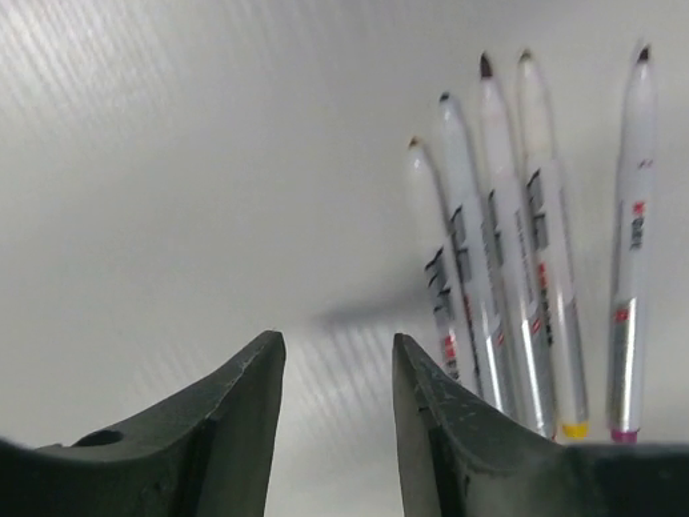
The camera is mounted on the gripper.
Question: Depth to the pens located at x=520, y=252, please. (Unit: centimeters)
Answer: 16.0

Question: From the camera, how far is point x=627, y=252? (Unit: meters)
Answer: 0.162

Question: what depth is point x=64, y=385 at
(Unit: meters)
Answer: 0.178

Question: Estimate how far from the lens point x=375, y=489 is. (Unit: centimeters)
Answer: 19.2

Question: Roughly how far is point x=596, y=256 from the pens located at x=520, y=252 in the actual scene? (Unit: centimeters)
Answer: 2.9

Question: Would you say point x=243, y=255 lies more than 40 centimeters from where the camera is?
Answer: no

